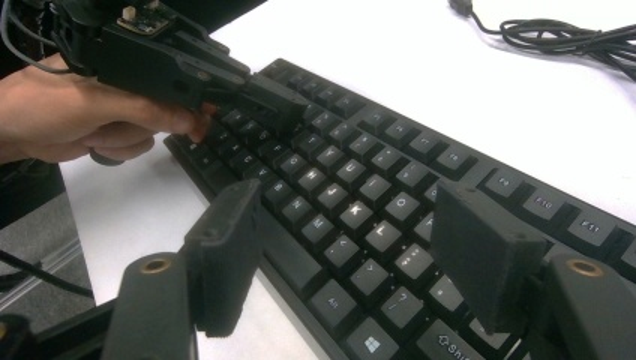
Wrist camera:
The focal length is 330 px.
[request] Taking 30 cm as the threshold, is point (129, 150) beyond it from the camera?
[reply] No.
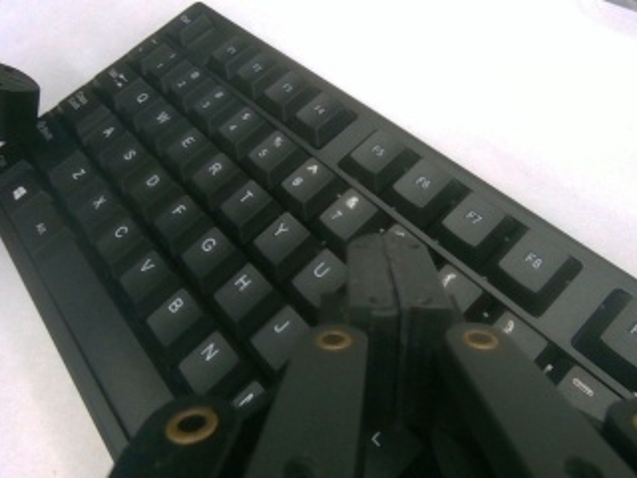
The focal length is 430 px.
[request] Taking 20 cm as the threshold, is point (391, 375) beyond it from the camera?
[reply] No.
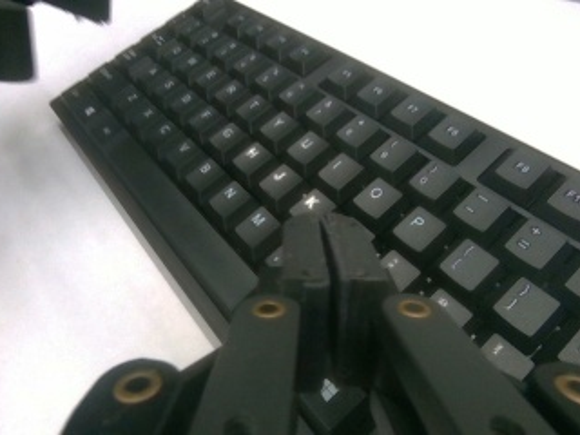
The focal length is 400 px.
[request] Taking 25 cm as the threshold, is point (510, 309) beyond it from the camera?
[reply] No.
